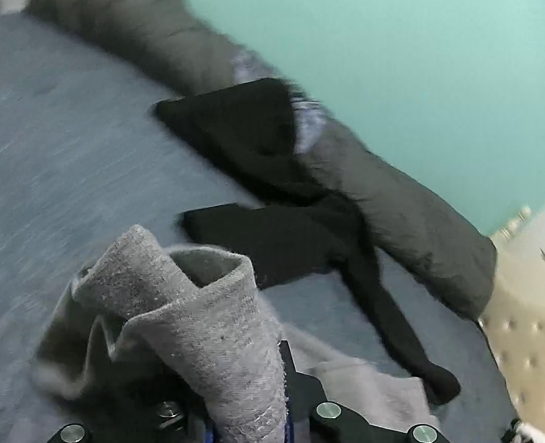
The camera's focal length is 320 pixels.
Query: Need depth of the surface at (46, 44) from the camera. Measure in meters. A rough figure will do. Answer in a sentence.
Result: Measured from the camera, the surface at (46, 44) is 0.47 metres away.
Query: How far back from the lens is the surface at (133, 37) in meters? A rough figure will do. Answer in a sentence.
Result: The surface at (133, 37) sits 0.59 metres from the camera.
Query: Tell me the distance from the viewpoint to the surface at (138, 424). Measure in meters. A rough figure will do. Answer in a sentence.
Result: Relative to the camera, the surface at (138, 424) sits at a depth of 0.06 metres.
Query: What's the z-distance of the surface at (413, 169) from the camera in meters? A rough figure will do. Answer in a sentence.
Result: Along the camera's viewing axis, the surface at (413, 169) is 1.13 metres out.
Query: How long would a straight line from the surface at (46, 44) to the surface at (48, 403) be in meters? A rough figure will do. Answer in a sentence.
Result: distance from the surface at (46, 44) to the surface at (48, 403) is roughly 0.69 metres
